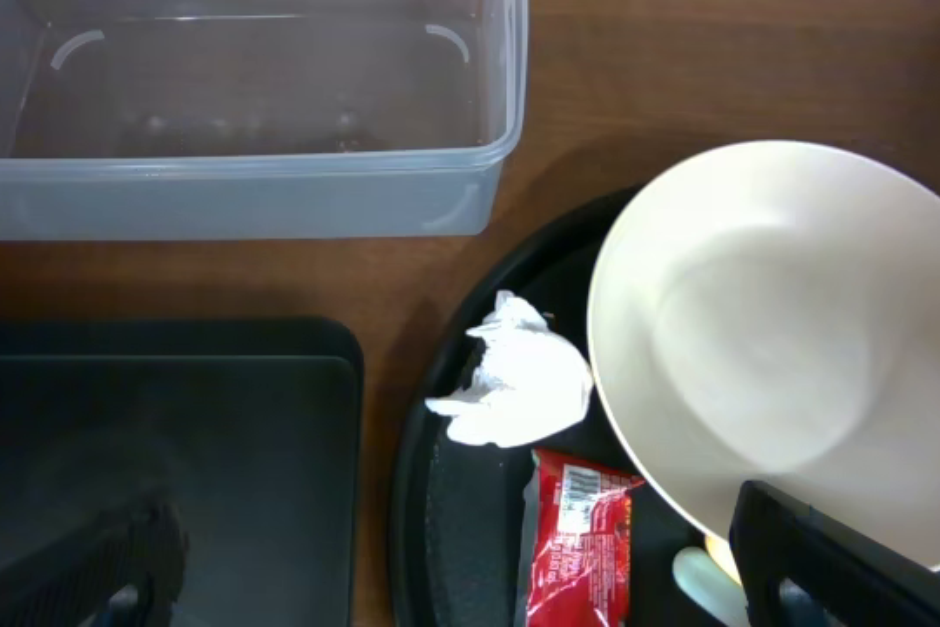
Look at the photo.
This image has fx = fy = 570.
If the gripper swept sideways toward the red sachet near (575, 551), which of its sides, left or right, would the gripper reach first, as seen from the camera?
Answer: left
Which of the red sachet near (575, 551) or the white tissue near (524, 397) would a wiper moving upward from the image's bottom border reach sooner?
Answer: the red sachet
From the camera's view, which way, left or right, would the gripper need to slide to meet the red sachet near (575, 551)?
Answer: right
